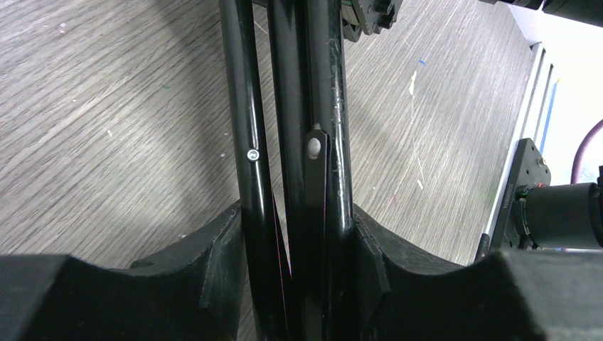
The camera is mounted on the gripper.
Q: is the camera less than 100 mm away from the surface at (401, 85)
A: No
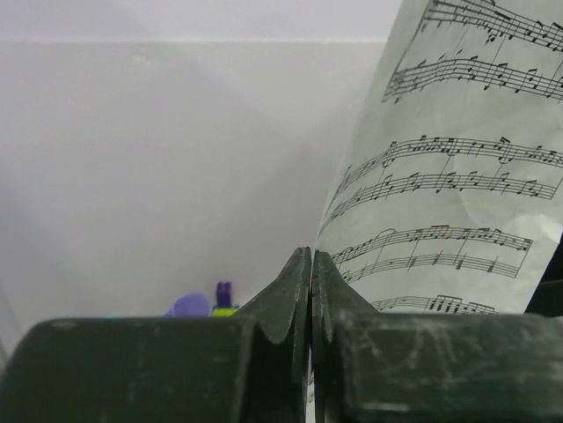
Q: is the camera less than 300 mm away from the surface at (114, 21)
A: No
